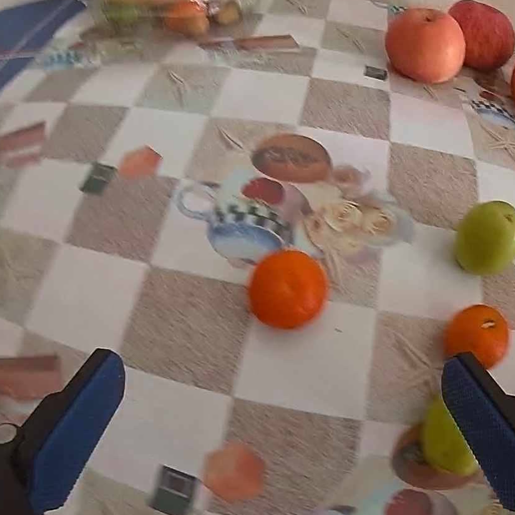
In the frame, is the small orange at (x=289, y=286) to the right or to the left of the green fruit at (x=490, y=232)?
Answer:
Left.
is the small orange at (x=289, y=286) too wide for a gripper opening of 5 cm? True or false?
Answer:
False.
